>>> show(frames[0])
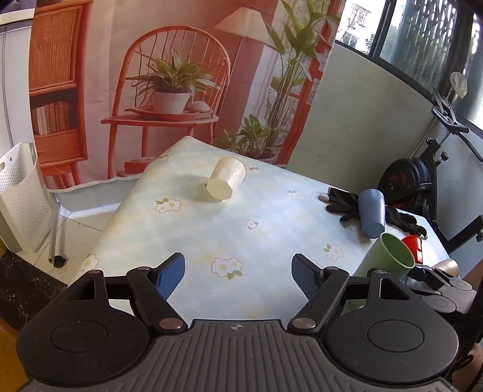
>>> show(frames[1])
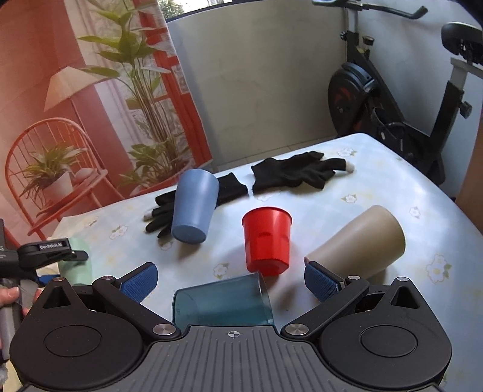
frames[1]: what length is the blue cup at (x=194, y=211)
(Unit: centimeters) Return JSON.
{"result_cm": 11.9}
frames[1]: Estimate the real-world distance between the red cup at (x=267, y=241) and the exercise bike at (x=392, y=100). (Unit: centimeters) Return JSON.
{"result_cm": 87.9}
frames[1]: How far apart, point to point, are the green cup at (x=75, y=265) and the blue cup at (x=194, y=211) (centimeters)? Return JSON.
{"result_cm": 23.0}
